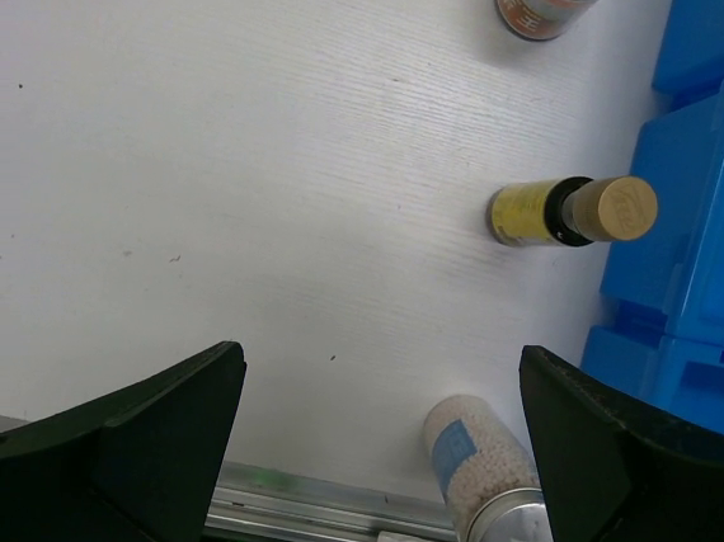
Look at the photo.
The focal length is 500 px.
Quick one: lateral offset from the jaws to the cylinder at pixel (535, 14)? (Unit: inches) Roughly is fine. Right 4 inches
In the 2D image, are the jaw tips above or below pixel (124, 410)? Above
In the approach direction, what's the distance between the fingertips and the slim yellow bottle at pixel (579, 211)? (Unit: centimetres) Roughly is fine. Around 9 centimetres
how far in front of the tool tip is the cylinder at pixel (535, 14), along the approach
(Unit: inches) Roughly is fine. Around 10 inches
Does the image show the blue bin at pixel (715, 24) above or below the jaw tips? Above
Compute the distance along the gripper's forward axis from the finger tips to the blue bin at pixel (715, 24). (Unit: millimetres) Around 231 millimetres
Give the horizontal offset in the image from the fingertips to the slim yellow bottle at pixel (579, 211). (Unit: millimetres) Right 88 millimetres
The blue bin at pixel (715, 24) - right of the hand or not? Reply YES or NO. YES
